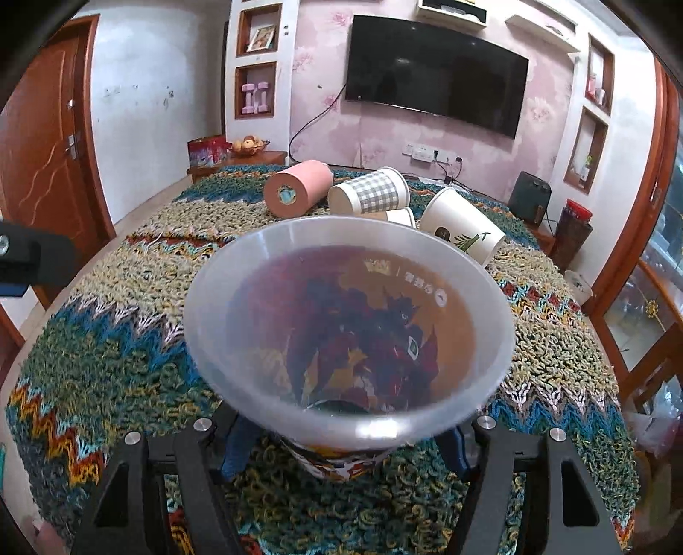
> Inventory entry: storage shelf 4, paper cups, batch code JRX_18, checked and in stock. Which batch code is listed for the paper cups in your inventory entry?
The batch code listed for the paper cups is JRX_18.
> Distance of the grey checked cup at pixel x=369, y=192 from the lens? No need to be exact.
approximately 29cm
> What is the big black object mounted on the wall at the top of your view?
A flat-screen television
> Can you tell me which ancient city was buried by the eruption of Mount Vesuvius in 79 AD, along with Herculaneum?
The Roman city of Pompeii was buried by that eruption.
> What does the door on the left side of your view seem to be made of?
It seems to be made of reddish-brown wood.
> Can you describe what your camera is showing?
A translucent round container is held between black gripper fingers over a table with a colourful knitted-looking cover, with several cups lying behind it in a living room.
